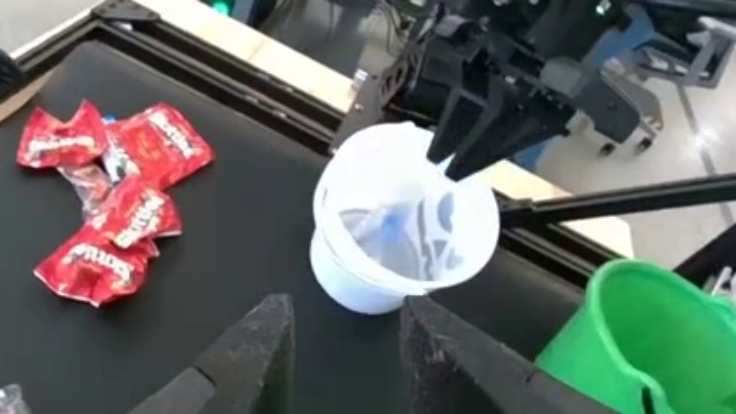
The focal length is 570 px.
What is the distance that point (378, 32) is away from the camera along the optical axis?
2.62 m

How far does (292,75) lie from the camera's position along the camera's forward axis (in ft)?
2.44

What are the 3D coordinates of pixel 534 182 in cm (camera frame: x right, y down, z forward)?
(21.3, -3.1, 76.9)

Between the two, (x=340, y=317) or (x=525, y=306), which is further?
(x=525, y=306)

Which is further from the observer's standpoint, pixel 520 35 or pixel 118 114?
pixel 118 114

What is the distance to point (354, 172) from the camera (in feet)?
1.66

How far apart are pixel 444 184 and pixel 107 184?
11.92 inches

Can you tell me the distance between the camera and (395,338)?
51.5cm

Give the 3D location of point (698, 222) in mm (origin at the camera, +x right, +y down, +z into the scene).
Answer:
(1437, 73, 2654)

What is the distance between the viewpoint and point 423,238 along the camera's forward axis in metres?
0.55

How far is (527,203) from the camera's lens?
634 mm

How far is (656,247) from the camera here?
2.35 meters

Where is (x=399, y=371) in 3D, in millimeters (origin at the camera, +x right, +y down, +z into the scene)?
(26, 142, 491)

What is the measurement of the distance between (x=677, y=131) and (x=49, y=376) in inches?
144.43

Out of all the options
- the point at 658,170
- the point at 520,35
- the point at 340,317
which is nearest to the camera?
the point at 520,35

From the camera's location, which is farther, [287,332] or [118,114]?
[118,114]

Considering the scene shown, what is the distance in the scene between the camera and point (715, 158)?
3.38 metres

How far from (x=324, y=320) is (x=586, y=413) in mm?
438

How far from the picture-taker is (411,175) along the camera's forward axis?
52.8 cm

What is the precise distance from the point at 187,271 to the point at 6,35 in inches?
72.87

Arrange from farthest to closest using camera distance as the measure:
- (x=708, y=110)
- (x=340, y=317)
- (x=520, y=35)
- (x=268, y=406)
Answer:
(x=708, y=110) > (x=340, y=317) > (x=520, y=35) > (x=268, y=406)

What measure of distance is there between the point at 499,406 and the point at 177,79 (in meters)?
0.64

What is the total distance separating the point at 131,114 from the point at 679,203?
54.2cm
